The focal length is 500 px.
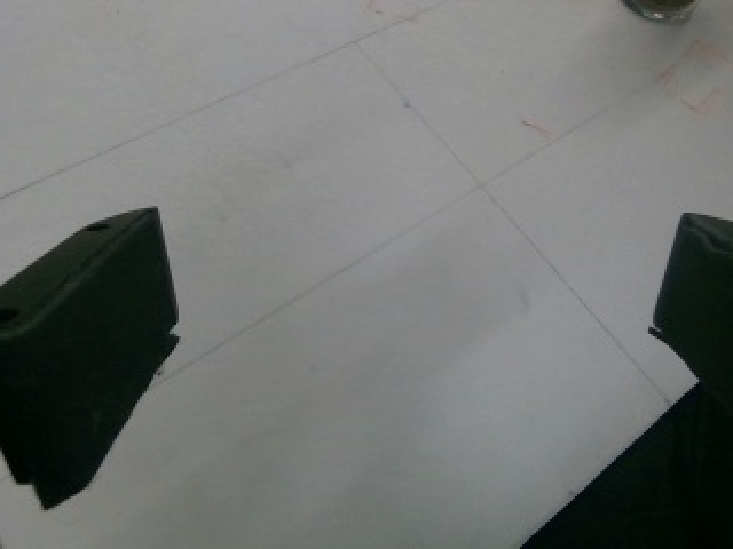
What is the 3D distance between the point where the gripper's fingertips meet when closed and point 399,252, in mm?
81

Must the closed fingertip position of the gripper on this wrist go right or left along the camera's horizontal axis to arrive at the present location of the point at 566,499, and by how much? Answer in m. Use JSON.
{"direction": "right", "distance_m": 0.056}

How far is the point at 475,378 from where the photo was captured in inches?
6.75

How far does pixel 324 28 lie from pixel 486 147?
0.312ft

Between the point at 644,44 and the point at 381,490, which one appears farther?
the point at 644,44

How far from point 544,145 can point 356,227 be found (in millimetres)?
92

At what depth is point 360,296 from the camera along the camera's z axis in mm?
180

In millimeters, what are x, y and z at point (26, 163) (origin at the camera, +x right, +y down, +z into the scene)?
(-129, -42, 193)

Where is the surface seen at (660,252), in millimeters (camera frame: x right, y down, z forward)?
(120, -9, 197)

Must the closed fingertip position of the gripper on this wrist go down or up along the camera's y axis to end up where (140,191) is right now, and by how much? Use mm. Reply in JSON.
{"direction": "up", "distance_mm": 27}

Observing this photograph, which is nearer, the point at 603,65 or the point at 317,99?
the point at 317,99

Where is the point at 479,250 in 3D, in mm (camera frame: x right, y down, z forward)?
(44, -9, 191)

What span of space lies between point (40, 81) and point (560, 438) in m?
0.24

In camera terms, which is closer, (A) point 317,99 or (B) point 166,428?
(B) point 166,428

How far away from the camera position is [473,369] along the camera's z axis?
0.566 feet

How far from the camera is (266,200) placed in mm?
194

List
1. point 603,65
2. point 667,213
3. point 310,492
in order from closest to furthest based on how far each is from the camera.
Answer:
point 310,492 → point 667,213 → point 603,65

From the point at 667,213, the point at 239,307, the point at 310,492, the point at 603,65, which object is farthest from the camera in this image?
the point at 603,65

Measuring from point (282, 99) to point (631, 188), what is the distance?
0.15 meters

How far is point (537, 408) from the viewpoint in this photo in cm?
16.9

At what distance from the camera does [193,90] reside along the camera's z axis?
0.21 m

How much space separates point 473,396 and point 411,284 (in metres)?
0.04

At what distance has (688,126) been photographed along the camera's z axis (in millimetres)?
224

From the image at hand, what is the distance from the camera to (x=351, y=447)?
0.524 ft

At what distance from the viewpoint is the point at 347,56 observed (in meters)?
0.23

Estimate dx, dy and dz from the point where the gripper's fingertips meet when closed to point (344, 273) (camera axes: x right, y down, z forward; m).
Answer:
(-0.017, 0.004, 0.076)

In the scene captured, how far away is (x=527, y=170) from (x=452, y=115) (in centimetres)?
4.1
